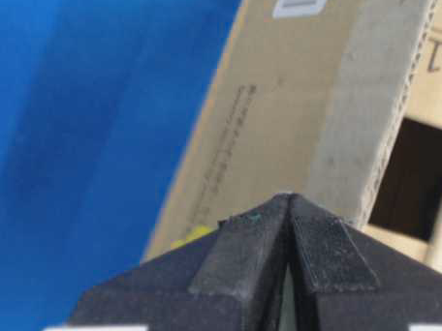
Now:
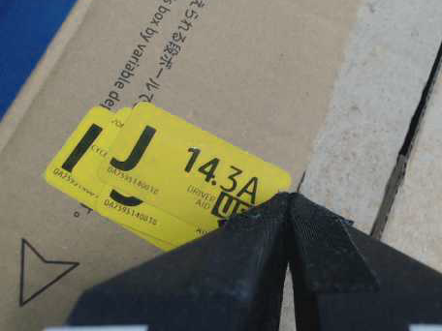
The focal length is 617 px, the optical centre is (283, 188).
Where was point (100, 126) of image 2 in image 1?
hidden
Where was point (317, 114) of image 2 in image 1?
hidden
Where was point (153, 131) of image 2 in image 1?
hidden
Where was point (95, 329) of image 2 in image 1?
on the gripper
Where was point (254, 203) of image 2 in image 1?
hidden
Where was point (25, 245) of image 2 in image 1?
out of view
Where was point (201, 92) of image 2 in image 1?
hidden
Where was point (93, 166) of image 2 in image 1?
hidden
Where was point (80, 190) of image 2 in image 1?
hidden
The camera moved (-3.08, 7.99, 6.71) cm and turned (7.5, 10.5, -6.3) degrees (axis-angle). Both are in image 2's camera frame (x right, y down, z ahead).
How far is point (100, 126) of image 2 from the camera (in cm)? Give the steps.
Match in image 1: hidden, so can't triangulate
Depth by eye ≈ 17.7 cm
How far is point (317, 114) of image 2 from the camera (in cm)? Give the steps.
Match in image 1: hidden, so can't triangulate
Depth by eye ≈ 19.7 cm
